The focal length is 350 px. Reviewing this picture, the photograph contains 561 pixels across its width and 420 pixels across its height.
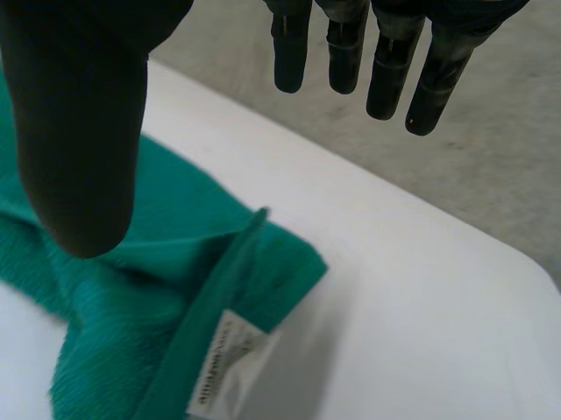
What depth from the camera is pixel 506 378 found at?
0.313m

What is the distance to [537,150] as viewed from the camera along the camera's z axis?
1.777 ft

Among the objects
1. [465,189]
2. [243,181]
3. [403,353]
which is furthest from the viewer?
[465,189]

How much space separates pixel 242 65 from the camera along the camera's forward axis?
2.231 ft

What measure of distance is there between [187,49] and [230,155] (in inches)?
14.31

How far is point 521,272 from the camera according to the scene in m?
0.521

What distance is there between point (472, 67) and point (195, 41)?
516 mm

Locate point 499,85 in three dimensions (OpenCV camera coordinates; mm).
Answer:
(344, -189, 530)

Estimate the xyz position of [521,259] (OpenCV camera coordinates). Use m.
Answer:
(0.405, 0.087, 0.566)

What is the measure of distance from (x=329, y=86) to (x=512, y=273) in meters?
0.426

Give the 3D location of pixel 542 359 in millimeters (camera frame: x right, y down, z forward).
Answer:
(277, 160, 358)

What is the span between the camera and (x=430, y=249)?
18.73 inches

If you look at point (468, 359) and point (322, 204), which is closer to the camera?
point (468, 359)

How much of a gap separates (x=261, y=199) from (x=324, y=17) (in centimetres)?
37.5

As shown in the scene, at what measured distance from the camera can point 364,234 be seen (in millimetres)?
445

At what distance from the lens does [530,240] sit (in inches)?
23.34

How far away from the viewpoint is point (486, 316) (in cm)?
38.6

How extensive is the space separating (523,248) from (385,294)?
15.98 inches

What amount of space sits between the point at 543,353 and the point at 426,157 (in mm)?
345

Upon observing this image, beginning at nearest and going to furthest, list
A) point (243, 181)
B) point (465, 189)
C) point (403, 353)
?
point (403, 353)
point (243, 181)
point (465, 189)

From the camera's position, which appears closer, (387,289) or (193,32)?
(387,289)

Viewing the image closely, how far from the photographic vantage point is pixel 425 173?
2.034ft
